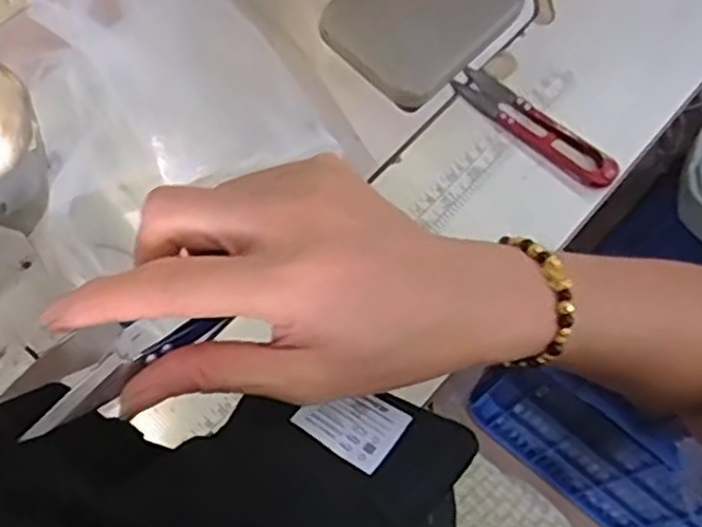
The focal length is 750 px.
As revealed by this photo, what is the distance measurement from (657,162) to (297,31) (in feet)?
1.340

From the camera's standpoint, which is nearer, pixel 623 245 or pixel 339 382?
pixel 339 382

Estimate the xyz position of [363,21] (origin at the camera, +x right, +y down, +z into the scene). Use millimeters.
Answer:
(4, -120, 386)

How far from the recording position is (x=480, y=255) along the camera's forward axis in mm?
281

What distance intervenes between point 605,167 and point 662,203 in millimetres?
310

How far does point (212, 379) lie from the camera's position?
9.10 inches

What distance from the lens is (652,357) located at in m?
0.326

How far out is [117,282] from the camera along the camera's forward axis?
0.214 m

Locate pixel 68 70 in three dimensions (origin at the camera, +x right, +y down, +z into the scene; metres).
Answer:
(-0.158, -0.107, 0.405)

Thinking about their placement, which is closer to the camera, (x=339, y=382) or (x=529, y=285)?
(x=339, y=382)

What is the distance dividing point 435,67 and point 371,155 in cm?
8.7

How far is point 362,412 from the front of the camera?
0.893 ft

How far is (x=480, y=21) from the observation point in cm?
40.8

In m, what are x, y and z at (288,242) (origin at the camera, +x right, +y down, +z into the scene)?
(-0.019, -0.006, 0.216)

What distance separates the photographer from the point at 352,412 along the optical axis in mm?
272

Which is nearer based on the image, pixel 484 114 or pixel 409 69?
pixel 409 69

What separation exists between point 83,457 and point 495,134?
33.5 cm

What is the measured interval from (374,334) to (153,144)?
20.2 centimetres

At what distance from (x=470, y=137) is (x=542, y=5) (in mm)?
120

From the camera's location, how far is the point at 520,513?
1.905 feet

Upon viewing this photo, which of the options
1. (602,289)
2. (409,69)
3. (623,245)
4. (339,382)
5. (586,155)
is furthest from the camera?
(623,245)

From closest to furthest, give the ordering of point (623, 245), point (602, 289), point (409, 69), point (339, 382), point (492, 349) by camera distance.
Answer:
point (339, 382), point (492, 349), point (602, 289), point (409, 69), point (623, 245)

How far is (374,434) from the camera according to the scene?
26.7 centimetres
